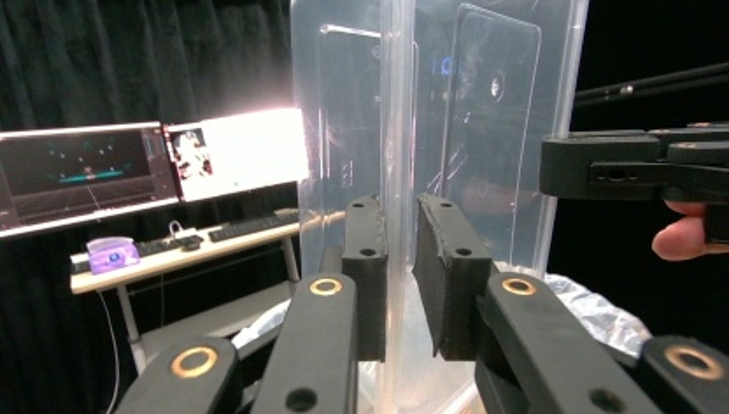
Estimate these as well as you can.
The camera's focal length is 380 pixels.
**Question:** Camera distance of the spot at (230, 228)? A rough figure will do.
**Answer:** 1.5 meters

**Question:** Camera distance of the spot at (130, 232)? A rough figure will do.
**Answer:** 1.7 meters

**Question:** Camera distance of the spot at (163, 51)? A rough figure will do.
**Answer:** 1.8 meters

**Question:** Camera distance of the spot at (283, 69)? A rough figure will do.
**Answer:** 2.1 meters

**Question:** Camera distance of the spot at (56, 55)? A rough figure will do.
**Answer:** 1.5 meters

